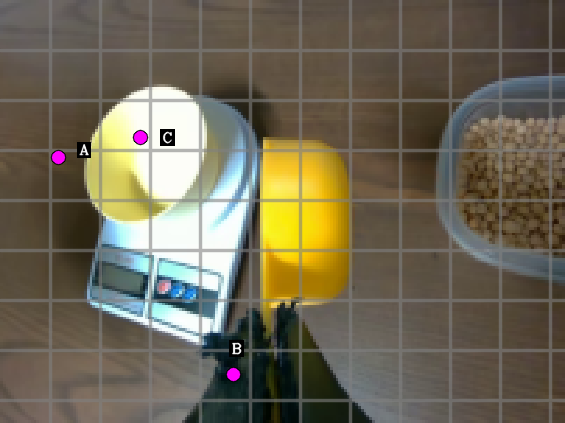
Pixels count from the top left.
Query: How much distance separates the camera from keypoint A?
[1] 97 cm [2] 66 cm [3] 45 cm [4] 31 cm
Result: 3
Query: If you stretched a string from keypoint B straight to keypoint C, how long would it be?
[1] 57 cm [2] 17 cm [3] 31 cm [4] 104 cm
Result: 3
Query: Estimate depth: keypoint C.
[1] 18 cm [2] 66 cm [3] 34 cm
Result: 3
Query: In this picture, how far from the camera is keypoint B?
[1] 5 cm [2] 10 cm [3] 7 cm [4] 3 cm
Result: 3
